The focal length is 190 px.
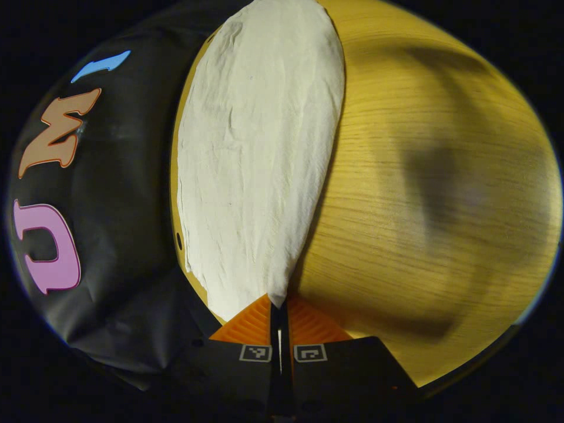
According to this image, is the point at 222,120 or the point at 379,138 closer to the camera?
the point at 379,138

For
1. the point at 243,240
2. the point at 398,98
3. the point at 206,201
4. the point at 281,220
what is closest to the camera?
the point at 398,98

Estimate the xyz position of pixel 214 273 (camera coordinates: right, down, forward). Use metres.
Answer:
(-0.098, 0.101, 0.246)

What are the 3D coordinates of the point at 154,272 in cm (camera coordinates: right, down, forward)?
(-45.9, 24.7, 52.6)

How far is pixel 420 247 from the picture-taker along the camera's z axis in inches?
2.65

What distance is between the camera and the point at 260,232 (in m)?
0.148

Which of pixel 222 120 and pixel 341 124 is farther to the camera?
pixel 222 120

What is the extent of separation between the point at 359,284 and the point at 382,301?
0.060 ft

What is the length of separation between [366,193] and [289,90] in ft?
0.314

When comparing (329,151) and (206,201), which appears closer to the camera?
(329,151)

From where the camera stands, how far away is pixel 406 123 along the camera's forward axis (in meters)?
0.063

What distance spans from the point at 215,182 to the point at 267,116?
0.109 meters

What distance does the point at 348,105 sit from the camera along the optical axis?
3.28 inches

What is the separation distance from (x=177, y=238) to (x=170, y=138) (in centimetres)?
40.1

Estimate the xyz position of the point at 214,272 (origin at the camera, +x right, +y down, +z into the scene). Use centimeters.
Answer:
(-9.8, 9.9, 24.5)

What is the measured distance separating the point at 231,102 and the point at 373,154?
17.3cm

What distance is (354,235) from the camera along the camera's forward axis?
0.307ft

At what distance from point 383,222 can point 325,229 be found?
0.036 m

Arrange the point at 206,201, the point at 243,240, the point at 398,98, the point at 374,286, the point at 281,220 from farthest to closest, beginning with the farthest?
the point at 206,201 > the point at 243,240 > the point at 281,220 > the point at 374,286 > the point at 398,98

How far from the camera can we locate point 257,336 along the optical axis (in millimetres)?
77

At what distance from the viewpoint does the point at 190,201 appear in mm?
300

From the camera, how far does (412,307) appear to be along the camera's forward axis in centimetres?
6.8

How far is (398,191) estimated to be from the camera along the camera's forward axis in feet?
0.241
